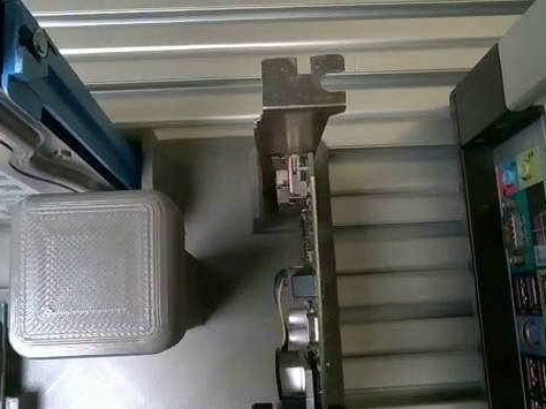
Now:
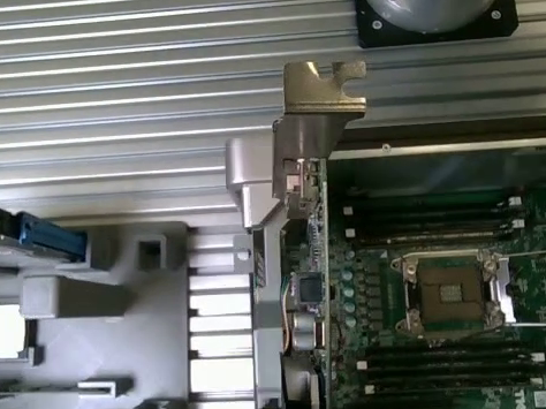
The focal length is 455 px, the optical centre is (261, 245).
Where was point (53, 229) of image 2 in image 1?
[88, 101]
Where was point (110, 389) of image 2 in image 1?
out of view
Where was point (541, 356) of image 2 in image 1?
out of view
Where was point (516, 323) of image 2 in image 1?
out of view
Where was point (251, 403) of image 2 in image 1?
out of view
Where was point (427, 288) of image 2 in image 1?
out of view
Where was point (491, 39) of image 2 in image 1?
out of view
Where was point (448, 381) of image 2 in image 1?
out of view
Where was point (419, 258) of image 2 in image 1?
out of view
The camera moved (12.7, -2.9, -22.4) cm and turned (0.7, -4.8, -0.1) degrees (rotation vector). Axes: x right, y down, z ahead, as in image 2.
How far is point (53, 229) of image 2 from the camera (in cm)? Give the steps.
Match in image 1: (88, 101)
Lens distortion: small
Corrected for the turn = (88, 101) rotated by (-0.7, 4.8, 0.1) degrees = (131, 111)
Parallax in y = 111 - 229 = -118 px
Pixels from centre = 111 - 245 = -134 px
Depth = (focal length · move down - pixels from centre · move ahead) / parallax = (455 · (-2.9) - (-134) · (-22.4)) / (-118) = (-1319.5 - 3001.6) / (-118) = -4321.1 / (-118) = 36.6 cm
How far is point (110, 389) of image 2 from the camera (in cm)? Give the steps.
Match in image 1: out of view, so can't triangulate
Depth by eye ≈ 40.9 cm
